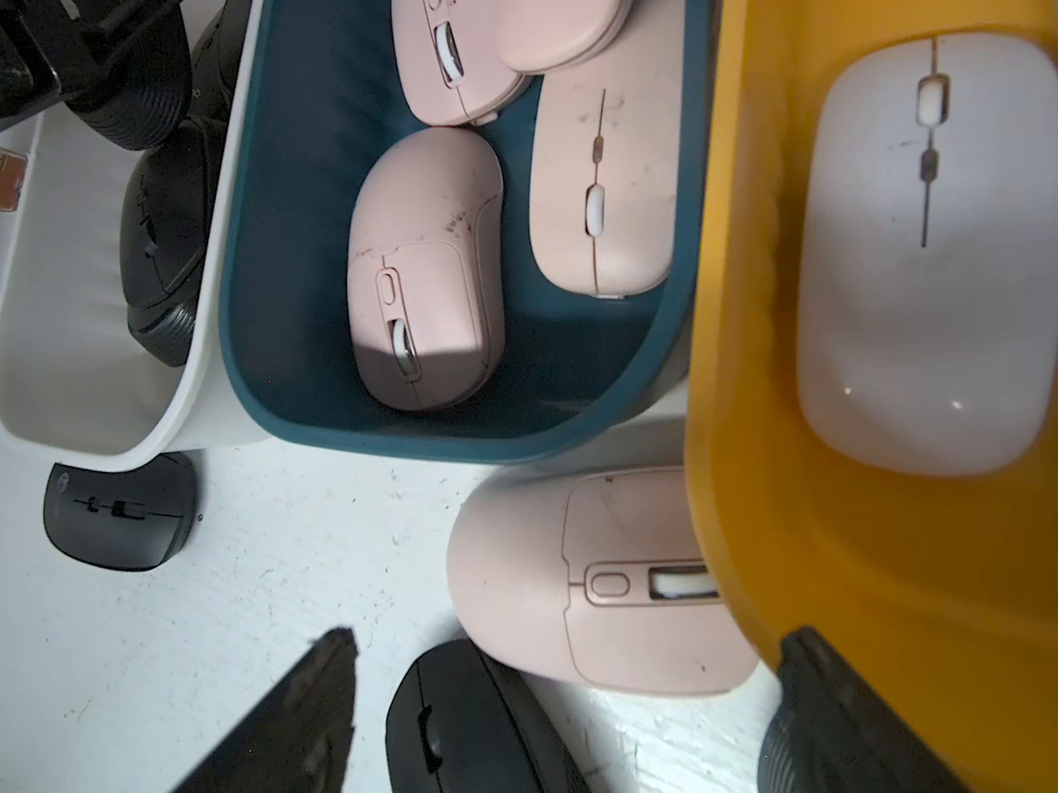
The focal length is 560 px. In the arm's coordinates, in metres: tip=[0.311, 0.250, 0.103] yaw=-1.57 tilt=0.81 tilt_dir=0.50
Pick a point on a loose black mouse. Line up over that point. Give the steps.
Loose black mouse: pixel (475, 745)
Where the gripper would land: (672, 595)
Offset right in the picture ≈ -0.066 m
Offset up in the picture ≈ -0.047 m
Picture right, in the arm's axes = (cos(yaw), sin(yaw)) = (cos(-1.57), sin(-1.57)) = (0.001, -1.000)
Picture up, in the arm's axes = (-sin(yaw), cos(yaw)) = (1.000, 0.001)
Move = offset right · picture right + offset up · picture up = -0.066 · (0.001, -1.000) + (-0.047) · (1.000, 0.001) = (-0.047, 0.066) m
Goal = tip + move = (0.311, 0.250) + (-0.047, 0.066) = (0.264, 0.316) m
Distance to move = √((-0.047)² + 0.066²) = 0.081 m
Already lined up (within 0.02 m)? 0.081 ≥ 0.02, so no
